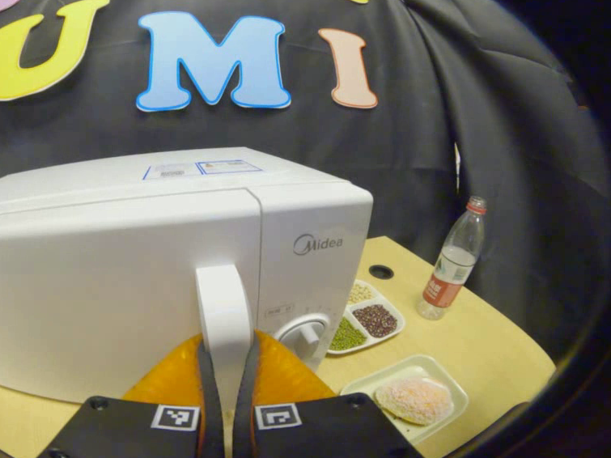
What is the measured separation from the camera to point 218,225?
0.113 meters

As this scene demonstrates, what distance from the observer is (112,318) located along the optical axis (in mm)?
104

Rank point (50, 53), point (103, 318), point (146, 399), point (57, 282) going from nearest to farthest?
point (146, 399), point (57, 282), point (103, 318), point (50, 53)

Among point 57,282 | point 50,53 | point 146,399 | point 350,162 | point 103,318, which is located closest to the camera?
point 146,399

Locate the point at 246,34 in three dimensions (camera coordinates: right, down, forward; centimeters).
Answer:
(-9.1, -51.6, 43.4)

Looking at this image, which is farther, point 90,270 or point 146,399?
point 90,270

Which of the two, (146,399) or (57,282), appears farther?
(57,282)

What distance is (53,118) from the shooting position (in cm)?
28.2

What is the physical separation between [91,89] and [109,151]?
16.8 cm

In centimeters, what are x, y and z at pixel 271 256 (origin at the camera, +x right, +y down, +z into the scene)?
(-1.7, 1.7, 13.5)

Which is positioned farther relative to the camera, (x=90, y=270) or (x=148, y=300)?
(x=148, y=300)

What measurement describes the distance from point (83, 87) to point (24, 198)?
450 mm

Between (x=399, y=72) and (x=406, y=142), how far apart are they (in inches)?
10.50

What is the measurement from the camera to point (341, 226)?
149 mm

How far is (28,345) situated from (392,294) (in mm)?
511

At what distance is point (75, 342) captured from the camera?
98mm

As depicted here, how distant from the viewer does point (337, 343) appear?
334mm

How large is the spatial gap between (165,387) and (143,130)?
20.93 inches

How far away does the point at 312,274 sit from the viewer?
15.6 cm

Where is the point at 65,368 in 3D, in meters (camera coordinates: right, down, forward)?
(-0.162, 0.126, 0.100)

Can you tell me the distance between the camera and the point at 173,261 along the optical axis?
0.358ft

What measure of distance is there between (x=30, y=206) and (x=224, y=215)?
117 millimetres

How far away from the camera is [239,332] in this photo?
0.347ft
